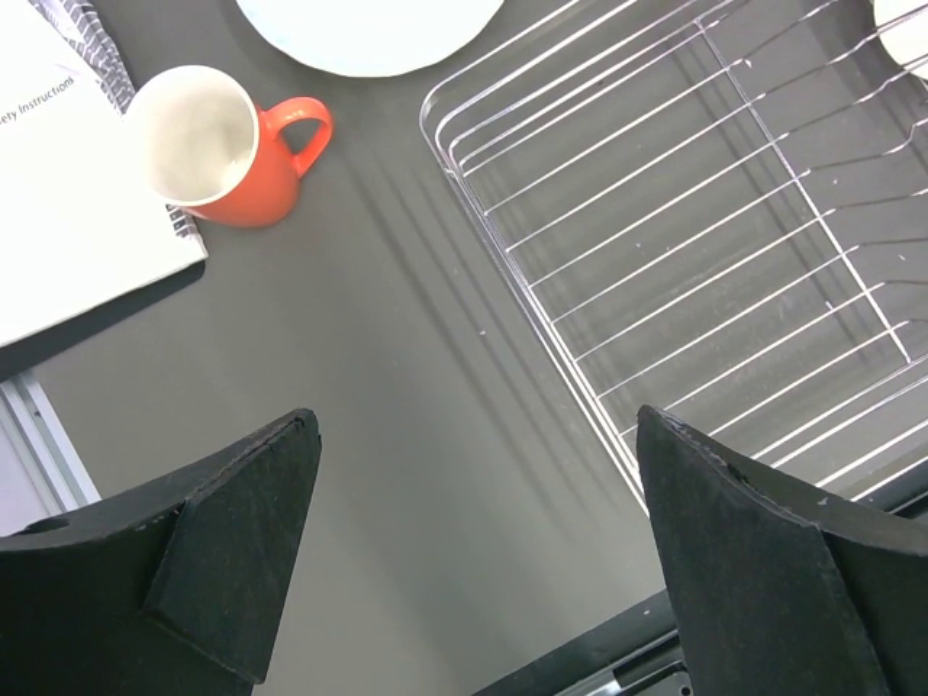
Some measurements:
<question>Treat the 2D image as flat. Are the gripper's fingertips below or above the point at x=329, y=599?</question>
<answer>above</answer>
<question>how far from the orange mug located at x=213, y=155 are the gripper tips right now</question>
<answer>0.352 meters</answer>
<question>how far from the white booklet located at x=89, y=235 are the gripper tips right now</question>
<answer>0.414 meters</answer>
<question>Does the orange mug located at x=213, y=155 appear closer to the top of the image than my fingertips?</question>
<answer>yes</answer>
